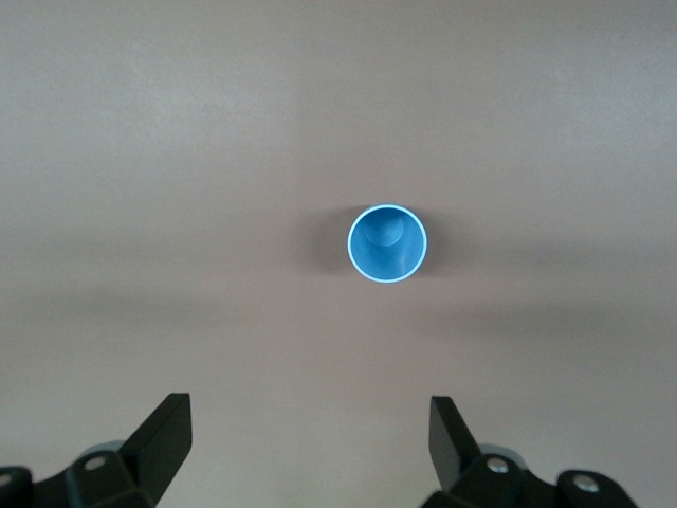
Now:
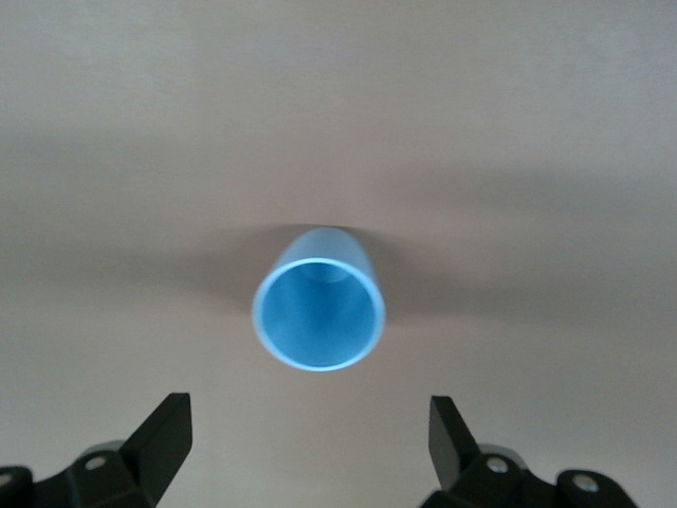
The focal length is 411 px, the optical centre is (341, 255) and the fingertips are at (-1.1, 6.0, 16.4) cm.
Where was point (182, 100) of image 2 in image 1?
[287, 128]
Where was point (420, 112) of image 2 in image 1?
[449, 125]
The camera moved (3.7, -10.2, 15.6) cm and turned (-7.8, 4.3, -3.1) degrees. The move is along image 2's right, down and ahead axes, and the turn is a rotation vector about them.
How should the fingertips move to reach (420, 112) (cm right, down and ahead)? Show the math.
Match in image 1: (449, 125)
Lens distortion: small
Corrected for the turn = (449, 125) rotated by (7.8, -4.3, 3.1) degrees = (430, 69)
Disparity in y = 69 − 112 = -43 px
Pixels from centre = 69 − 255 = -186 px
Depth = (focal length × move down − pixels from centre × move ahead) / disparity = (411 × (-10.2) − (-186) × 15.6) / (-43) = (-4192.2 − (-2901.6)) / (-43) = -1290.6 / (-43) = 30.0 cm
Right of the camera = (x − centre x) × depth / focal length = (420 − 341) × 30.0 / 411 = 5.8 cm
Down from the camera = (y − centre y) × depth / focal length = (112 − 255) × 30.0 / 411 = -10.4 cm
Offset = (right, down, depth) − fingertips = (5.8, -10.4, 30.0) − (-1.1, 6.0, 16.4) = (6.9, -16.4, 13.6) cm
Between the fingers? no
